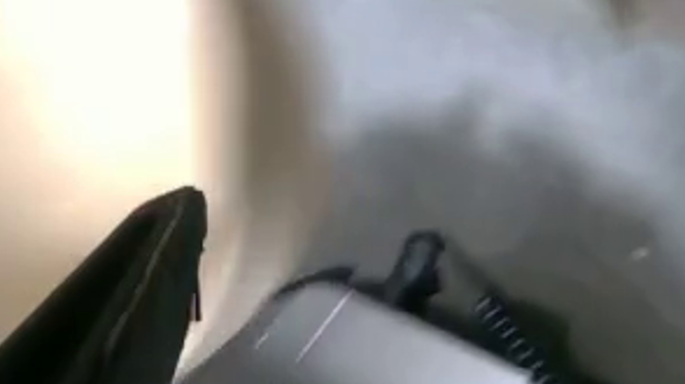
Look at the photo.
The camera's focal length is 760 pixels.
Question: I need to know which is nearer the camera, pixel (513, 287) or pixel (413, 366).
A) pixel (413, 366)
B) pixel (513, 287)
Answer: A)

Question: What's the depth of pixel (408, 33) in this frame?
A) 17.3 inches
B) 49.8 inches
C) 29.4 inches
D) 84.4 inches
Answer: C)

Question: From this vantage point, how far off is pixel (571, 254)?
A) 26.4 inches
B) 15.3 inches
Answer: A)

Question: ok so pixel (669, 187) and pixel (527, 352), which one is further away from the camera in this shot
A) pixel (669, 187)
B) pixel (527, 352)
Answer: A)

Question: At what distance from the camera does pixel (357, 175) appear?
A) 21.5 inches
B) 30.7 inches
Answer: B)

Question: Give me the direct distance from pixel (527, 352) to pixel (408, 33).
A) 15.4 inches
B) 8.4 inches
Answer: A)

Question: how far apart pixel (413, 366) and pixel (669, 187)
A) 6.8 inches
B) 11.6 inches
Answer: B)

